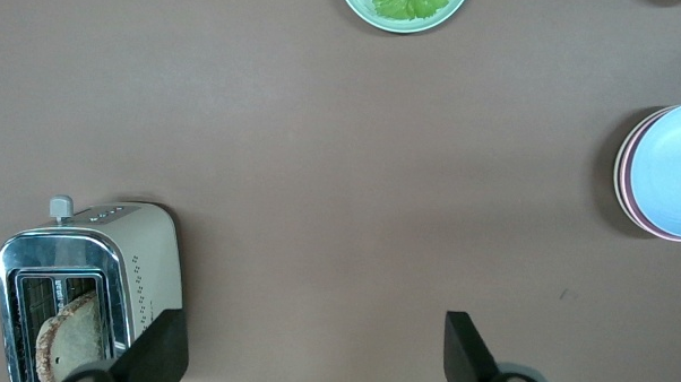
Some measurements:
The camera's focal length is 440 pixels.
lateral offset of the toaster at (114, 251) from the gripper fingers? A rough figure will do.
Roughly 0.26 m to the left for the toaster at (114, 251).

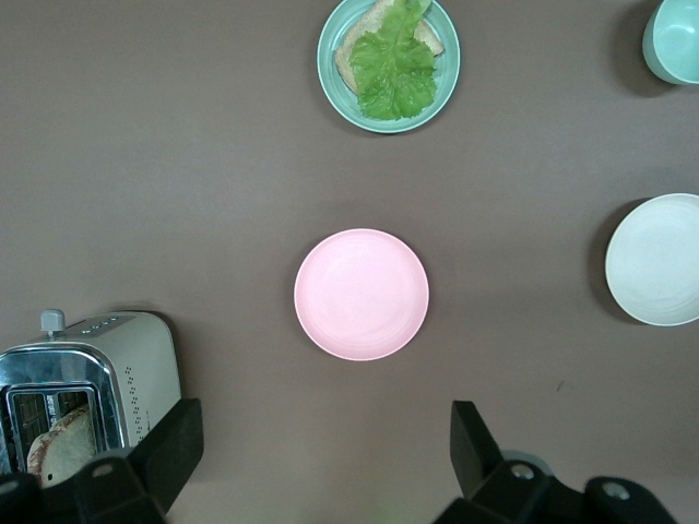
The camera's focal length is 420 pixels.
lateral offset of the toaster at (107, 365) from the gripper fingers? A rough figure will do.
Roughly 0.28 m to the left for the toaster at (107, 365).

